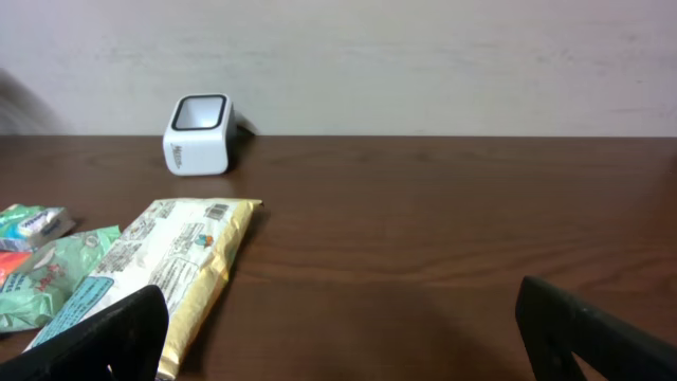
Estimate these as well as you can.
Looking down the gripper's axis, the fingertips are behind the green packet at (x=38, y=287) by 6 inches.
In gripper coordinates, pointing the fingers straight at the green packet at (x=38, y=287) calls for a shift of 9 inches left and 4 inches down.
